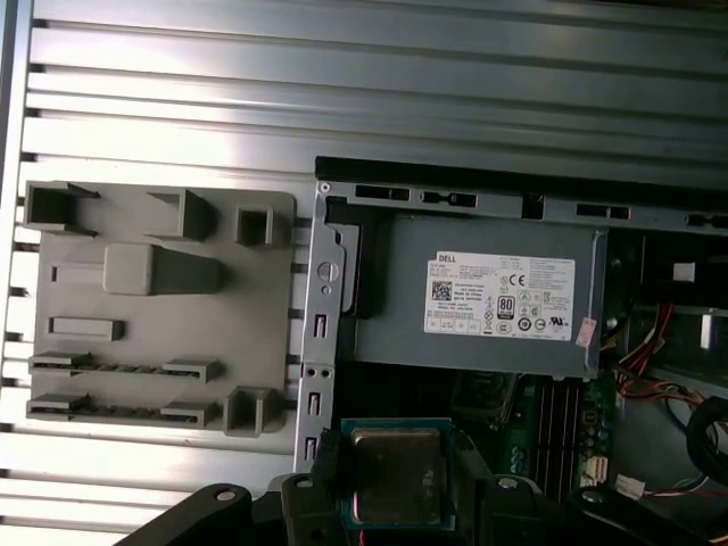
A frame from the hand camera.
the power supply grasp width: 0.079 meters
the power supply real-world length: 0.116 meters
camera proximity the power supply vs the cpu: The cpu
